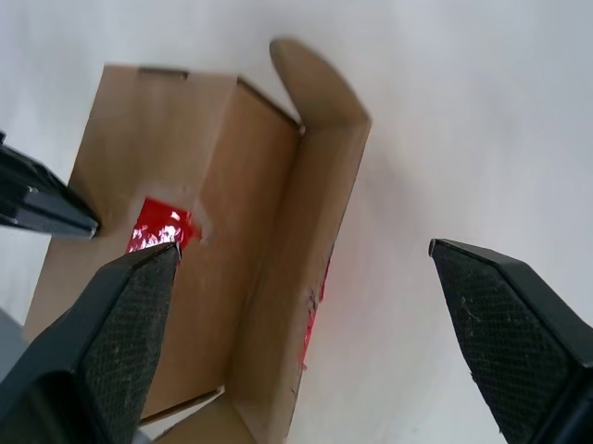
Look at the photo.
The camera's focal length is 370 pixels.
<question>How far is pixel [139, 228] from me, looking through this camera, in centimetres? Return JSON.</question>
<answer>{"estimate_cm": 15.3}</answer>
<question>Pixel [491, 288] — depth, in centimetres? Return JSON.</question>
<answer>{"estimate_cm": 7.4}</answer>
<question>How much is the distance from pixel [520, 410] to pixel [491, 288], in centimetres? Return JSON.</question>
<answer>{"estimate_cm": 2.3}</answer>
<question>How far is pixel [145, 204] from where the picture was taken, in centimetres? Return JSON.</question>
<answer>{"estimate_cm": 15.4}</answer>
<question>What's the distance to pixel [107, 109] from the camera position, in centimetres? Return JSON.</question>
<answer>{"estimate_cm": 17.6}</answer>
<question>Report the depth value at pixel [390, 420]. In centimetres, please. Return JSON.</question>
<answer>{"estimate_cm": 15.7}</answer>
